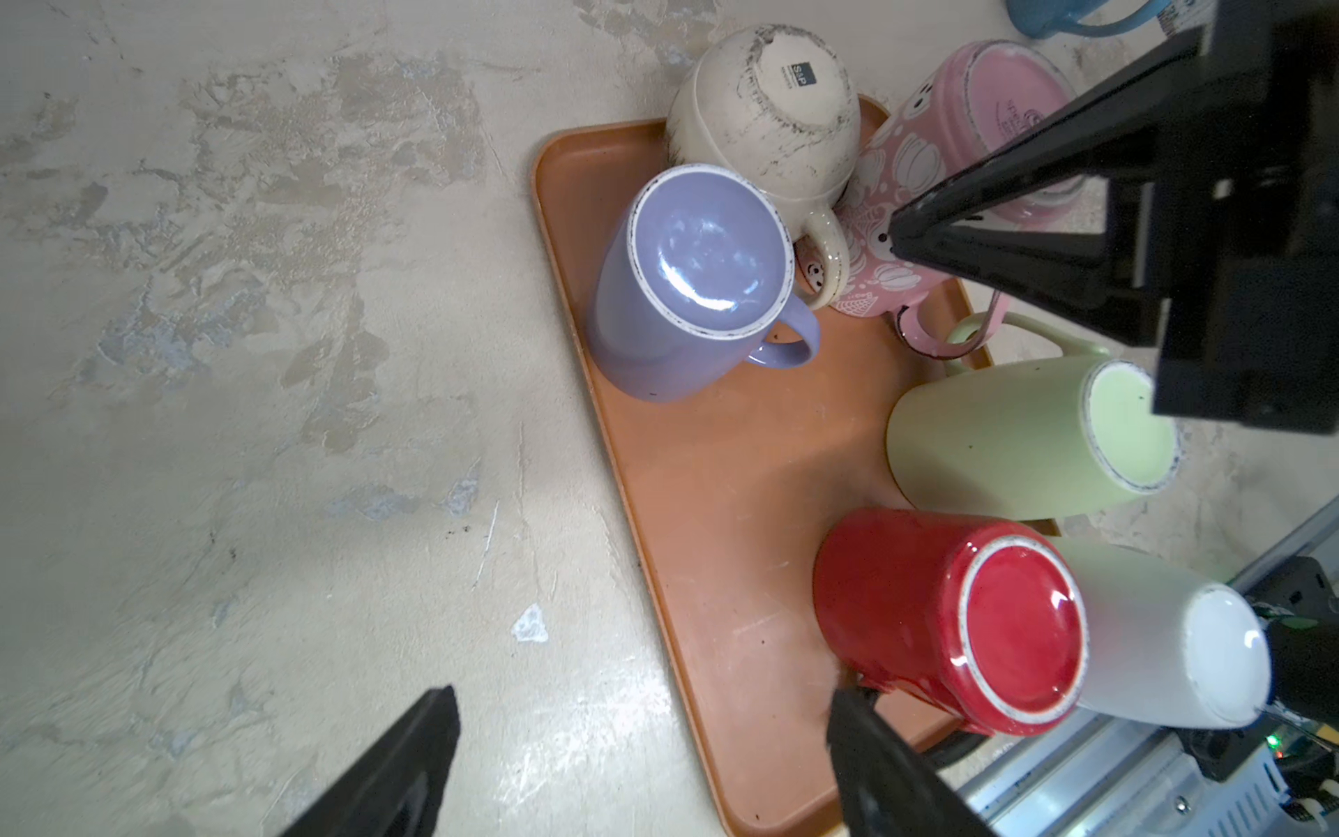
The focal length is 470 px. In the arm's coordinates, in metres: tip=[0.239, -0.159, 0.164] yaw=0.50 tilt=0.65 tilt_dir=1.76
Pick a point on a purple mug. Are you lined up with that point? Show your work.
Purple mug: at (694, 291)
Spot straight below the gripper: (571, 557)
Offset right in the image ≈ 0.041 m
Offset up in the image ≈ 0.106 m
Image right, in the arm's axes = (cos(yaw), sin(yaw)) = (cos(0.50), sin(0.50)) = (0.878, 0.479)
Image up, in the arm's axes = (-sin(yaw), cos(yaw)) = (-0.479, 0.878)
Move = offset right · image right + offset up · image up = 0.041 · (0.878, 0.479) + 0.106 · (-0.479, 0.878) = (-0.015, 0.113) m
Goal = tip + move = (0.239, -0.159) + (-0.015, 0.113) = (0.224, -0.046) m
Distance to move = √((-0.015)² + 0.113²) = 0.114 m
Lined up (within 0.02 m)? 0.114 ≥ 0.02, so no
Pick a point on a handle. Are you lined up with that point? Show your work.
Handle: at (778, 356)
Spot straight below the gripper: (571, 557)
Offset right in the image ≈ 0.112 m
Offset up in the image ≈ 0.101 m
Image right, in the arm's axes = (cos(yaw), sin(yaw)) = (cos(0.50), sin(0.50)) = (0.878, 0.479)
Image up, in the arm's axes = (-sin(yaw), cos(yaw)) = (-0.479, 0.878)
Move = offset right · image right + offset up · image up = 0.112 · (0.878, 0.479) + 0.101 · (-0.479, 0.878) = (0.050, 0.142) m
Goal = tip + move = (0.239, -0.159) + (0.050, 0.142) = (0.289, -0.017) m
Distance to move = √(0.050² + 0.142²) = 0.151 m
Lined up (within 0.02 m)? 0.151 ≥ 0.02, so no
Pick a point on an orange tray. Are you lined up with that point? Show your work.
Orange tray: at (746, 466)
Spot straight below the gripper: (571, 557)
Offset right in the image ≈ 0.101 m
Offset up in the image ≈ 0.044 m
Image right, in the arm's axes = (cos(yaw), sin(yaw)) = (cos(0.50), sin(0.50)) = (0.878, 0.479)
Image up, in the arm's axes = (-sin(yaw), cos(yaw)) = (-0.479, 0.878)
Move = offset right · image right + offset up · image up = 0.101 · (0.878, 0.479) + 0.044 · (-0.479, 0.878) = (0.068, 0.087) m
Goal = tip + move = (0.239, -0.159) + (0.068, 0.087) = (0.307, -0.072) m
Distance to move = √(0.068² + 0.087²) = 0.110 m
Lined up (within 0.02 m)? 0.110 ≥ 0.02, so no
